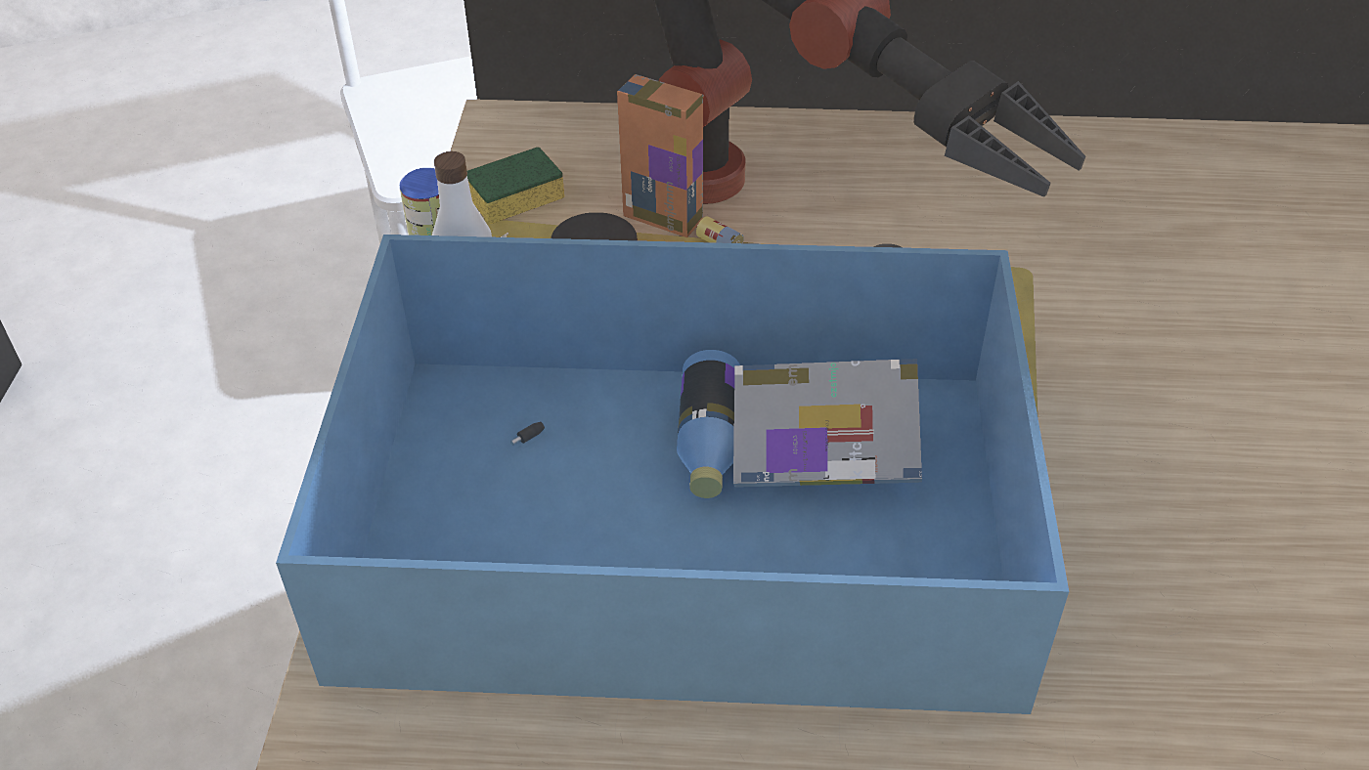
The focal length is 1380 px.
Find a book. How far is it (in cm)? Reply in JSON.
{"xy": [826, 423], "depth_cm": 128.8}
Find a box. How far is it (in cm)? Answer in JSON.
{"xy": [661, 154], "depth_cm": 153.3}
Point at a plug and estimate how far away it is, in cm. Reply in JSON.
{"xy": [528, 433], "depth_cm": 136.1}
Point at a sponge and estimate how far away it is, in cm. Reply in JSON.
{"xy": [515, 185], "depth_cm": 161.1}
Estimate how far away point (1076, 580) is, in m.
1.25
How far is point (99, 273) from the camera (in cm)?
298.6
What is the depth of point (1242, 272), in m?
1.55
